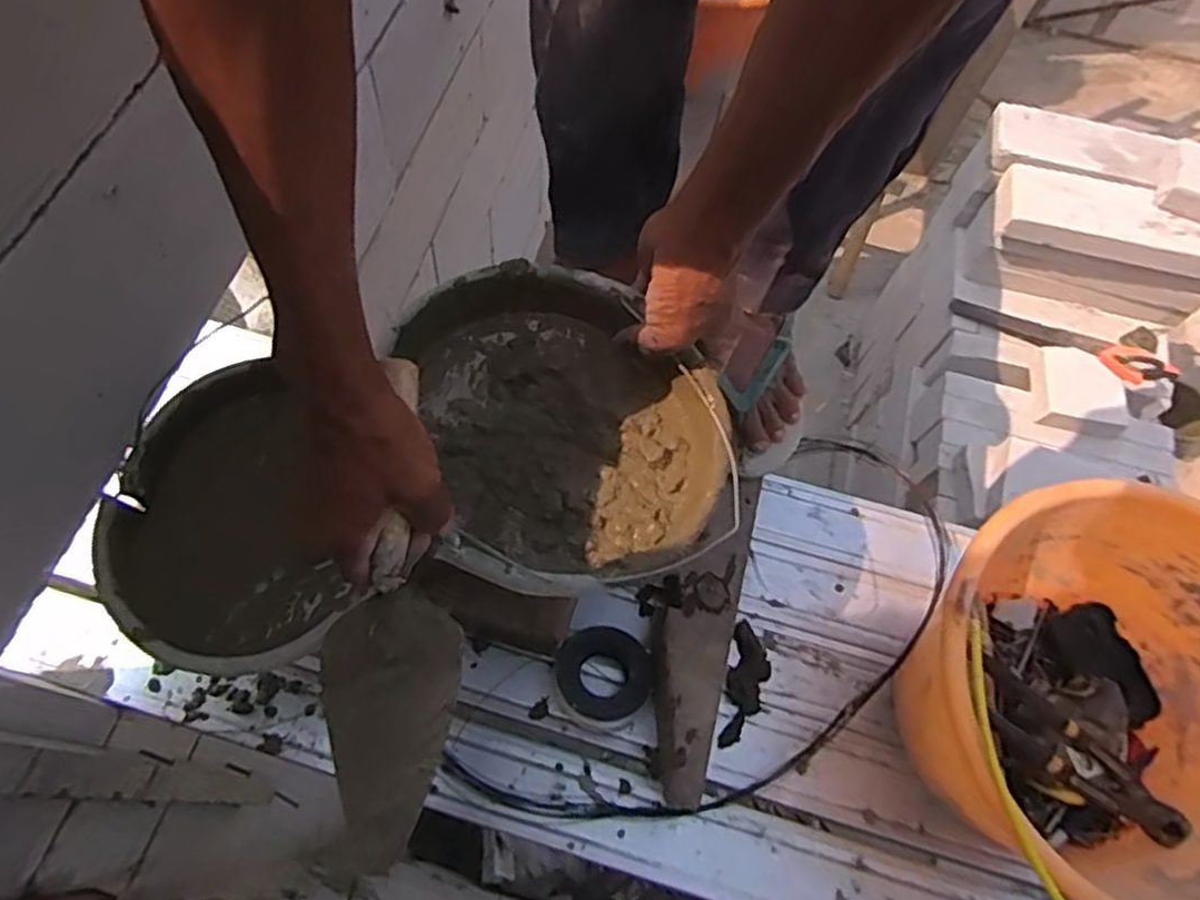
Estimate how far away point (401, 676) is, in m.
0.439
